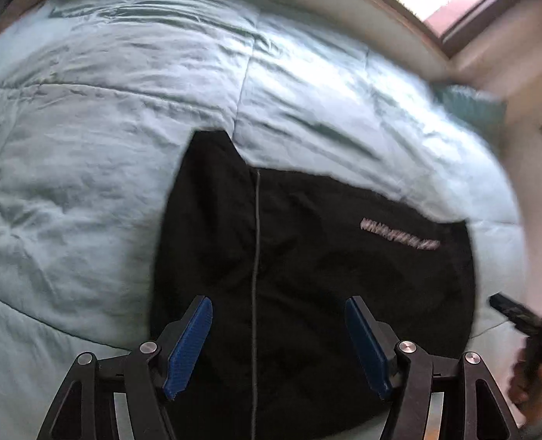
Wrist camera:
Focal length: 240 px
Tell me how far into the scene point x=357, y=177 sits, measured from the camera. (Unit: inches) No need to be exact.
16 inches.

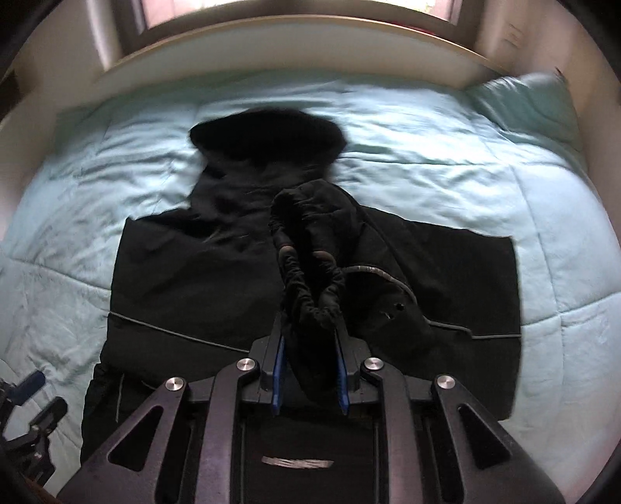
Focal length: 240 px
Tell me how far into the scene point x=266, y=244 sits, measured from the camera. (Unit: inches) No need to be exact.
13 inches.

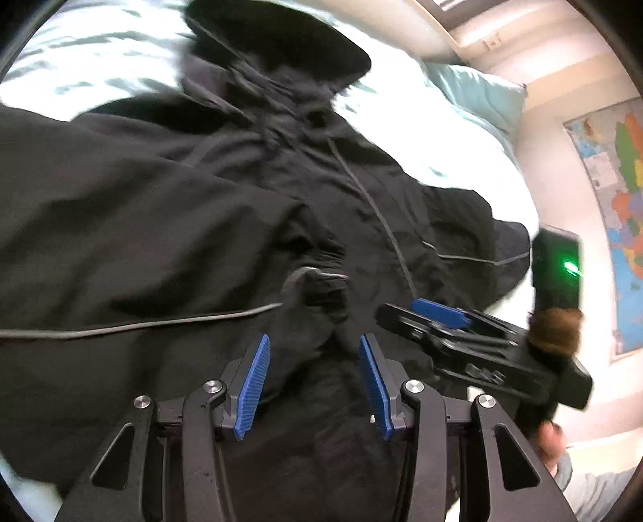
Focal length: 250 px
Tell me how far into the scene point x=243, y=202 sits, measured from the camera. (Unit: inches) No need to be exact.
7 inches.

